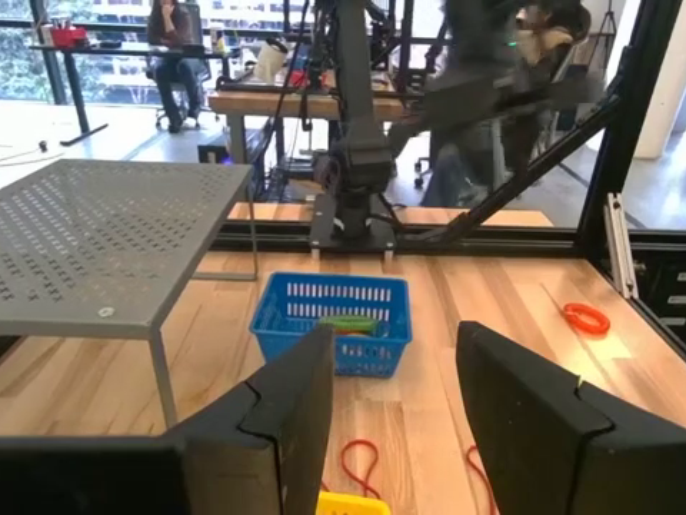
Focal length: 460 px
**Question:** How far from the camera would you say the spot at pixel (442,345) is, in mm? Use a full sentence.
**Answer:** Relative to the camera, the spot at pixel (442,345) sits at a depth of 508 millimeters.

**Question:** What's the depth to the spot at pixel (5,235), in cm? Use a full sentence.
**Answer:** The distance from the camera to the spot at pixel (5,235) is 37.5 centimeters.

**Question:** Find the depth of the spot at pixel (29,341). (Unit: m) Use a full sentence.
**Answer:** Along the camera's viewing axis, the spot at pixel (29,341) is 0.498 meters out.

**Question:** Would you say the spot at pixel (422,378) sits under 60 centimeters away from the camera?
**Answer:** yes

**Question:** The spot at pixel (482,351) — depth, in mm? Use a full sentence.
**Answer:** The estimated depth of the spot at pixel (482,351) from the camera is 88 millimeters.

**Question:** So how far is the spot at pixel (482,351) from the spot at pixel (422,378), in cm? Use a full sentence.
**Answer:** The distance separating the spot at pixel (482,351) and the spot at pixel (422,378) is roughly 39.0 centimeters.

